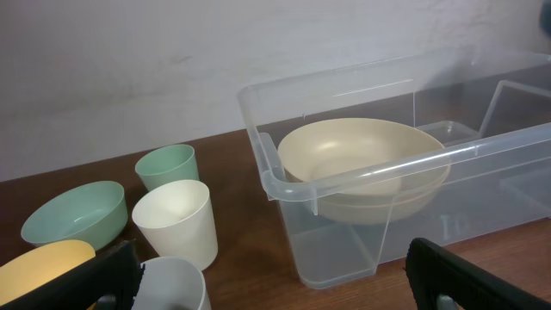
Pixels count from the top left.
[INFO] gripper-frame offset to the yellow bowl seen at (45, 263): 25.2 cm left; 16.6 cm down; 14.8 cm forward
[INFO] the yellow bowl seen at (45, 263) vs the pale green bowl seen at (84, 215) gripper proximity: the yellow bowl
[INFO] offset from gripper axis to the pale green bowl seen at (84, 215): 28.7 cm left; 19.2 cm down
